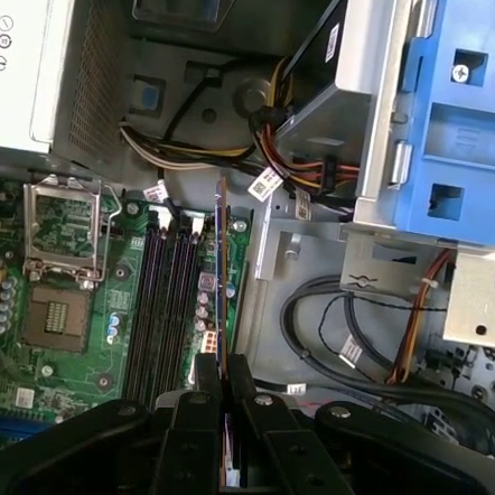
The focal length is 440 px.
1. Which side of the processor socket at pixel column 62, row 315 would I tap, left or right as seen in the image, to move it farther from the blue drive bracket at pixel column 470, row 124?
right
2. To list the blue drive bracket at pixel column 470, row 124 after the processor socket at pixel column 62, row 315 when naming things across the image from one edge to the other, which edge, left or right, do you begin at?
left
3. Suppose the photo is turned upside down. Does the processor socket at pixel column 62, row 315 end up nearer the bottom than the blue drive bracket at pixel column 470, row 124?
no
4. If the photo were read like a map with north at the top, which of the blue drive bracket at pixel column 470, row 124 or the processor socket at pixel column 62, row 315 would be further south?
the processor socket
